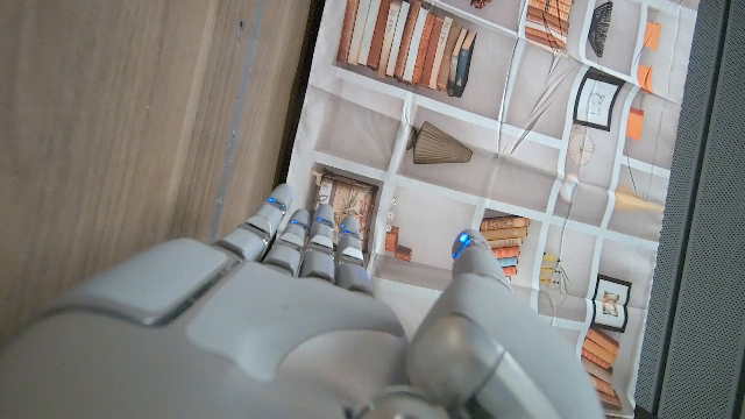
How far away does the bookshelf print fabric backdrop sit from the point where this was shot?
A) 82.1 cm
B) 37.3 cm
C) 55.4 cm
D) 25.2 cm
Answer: C)
